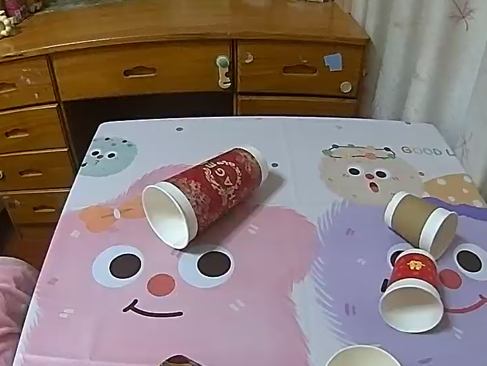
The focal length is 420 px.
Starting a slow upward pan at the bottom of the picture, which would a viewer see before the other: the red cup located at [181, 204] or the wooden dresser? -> The red cup.
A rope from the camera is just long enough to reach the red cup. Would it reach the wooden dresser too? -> No.
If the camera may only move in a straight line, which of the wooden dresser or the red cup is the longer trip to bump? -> The wooden dresser.
